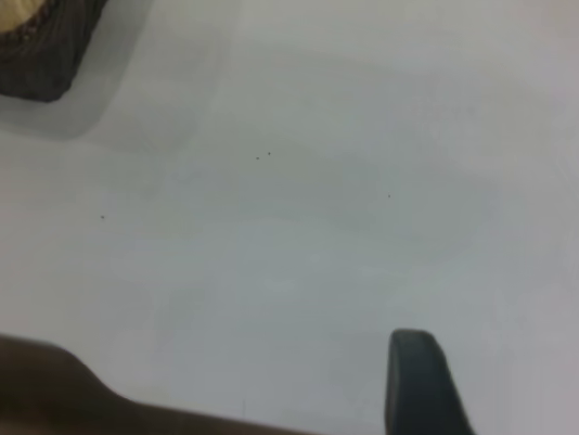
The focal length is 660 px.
How far into the scene is the basket at (x=24, y=58), counting from the camera? I need it in metres.
0.378 m
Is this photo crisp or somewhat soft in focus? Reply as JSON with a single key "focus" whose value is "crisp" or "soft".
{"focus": "soft"}
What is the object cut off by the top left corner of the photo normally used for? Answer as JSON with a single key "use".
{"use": "holding or carrying things"}
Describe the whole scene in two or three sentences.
A mostly bare, pale surface with a few tiny dark specks fills the view. Part of a dark woven basket with something tan inside shows in the top left corner. Dark, blurry shapes that look like parts of a gripper come in along the bottom edge.
